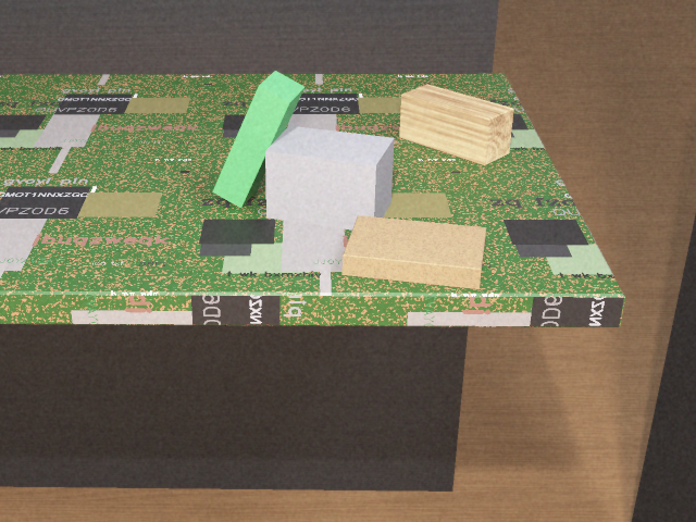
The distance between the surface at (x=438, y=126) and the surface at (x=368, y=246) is 253 millimetres.
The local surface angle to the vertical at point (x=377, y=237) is 90 degrees.
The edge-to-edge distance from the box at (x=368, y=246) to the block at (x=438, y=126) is 168 millimetres.
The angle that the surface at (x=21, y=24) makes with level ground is 90 degrees.
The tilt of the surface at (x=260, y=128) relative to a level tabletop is 90 degrees.
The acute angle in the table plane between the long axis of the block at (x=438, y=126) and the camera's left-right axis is 42 degrees.
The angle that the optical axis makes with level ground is 29 degrees.
